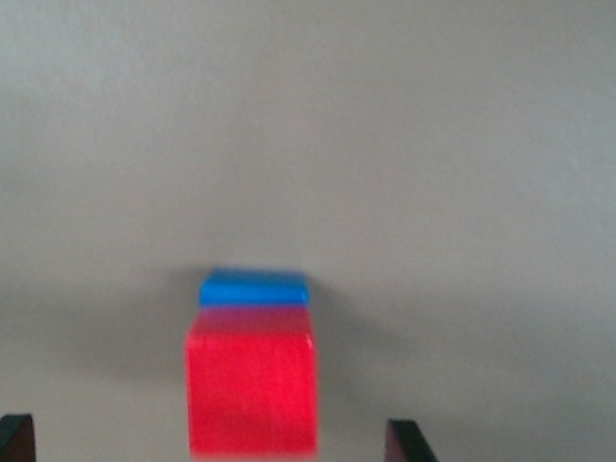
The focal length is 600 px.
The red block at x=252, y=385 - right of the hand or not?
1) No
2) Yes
2)
